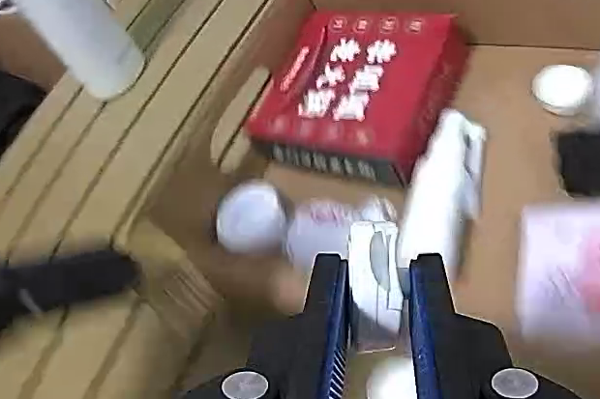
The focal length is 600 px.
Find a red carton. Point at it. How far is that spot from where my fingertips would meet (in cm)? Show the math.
Where the fingertips would meet: pixel (382, 280), depth ≈ 12.9 cm
Red carton: pixel (360, 91), depth ≈ 34.4 cm
Ahead = object depth − fingertip depth = 34.4 − 12.9 = 21.5 cm
Right of the fingertips ≈ -1.1 cm
Down from the fingertips ≈ -5.1 cm
Straight-line distance = √(ahead² + right² + down²) = √(21.5² + (-1.1)² + (-5.1)²) = 22.1 cm
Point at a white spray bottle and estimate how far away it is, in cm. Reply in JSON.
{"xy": [445, 187], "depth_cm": 29.0}
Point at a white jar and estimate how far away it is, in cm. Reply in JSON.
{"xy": [252, 216], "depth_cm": 33.1}
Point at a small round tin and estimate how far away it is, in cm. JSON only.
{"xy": [561, 88], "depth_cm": 32.1}
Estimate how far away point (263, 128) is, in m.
0.347
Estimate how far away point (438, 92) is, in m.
0.340
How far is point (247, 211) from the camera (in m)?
0.334
